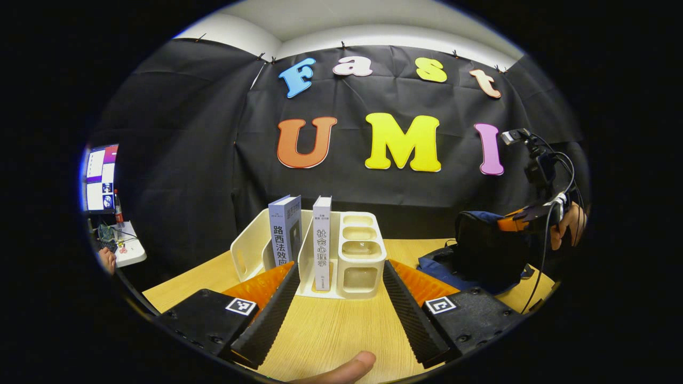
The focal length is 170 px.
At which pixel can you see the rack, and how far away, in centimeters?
(355,256), 32.8 centimeters

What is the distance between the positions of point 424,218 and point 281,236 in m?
0.614

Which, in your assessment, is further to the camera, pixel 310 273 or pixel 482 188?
pixel 482 188

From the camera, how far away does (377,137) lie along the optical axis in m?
0.708

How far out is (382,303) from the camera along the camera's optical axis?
294mm

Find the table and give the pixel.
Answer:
[331, 331]

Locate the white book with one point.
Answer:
(322, 242)

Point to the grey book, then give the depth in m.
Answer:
[285,230], 0.320 m

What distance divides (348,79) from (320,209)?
2.746ft

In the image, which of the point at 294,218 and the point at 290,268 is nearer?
the point at 290,268

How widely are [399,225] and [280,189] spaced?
596 millimetres

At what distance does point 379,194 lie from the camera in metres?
0.717

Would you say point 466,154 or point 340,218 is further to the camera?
point 466,154

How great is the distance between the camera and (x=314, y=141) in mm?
771

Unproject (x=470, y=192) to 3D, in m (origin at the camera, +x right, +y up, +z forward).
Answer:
(0.597, 0.012, 0.610)

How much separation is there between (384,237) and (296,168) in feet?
1.809

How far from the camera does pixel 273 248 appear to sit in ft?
1.078

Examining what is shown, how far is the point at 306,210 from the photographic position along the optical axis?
506 millimetres

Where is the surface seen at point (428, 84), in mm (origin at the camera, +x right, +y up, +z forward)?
(451, 649, 604)

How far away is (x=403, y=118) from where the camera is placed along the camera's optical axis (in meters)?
0.666

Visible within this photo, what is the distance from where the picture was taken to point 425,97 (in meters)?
0.624
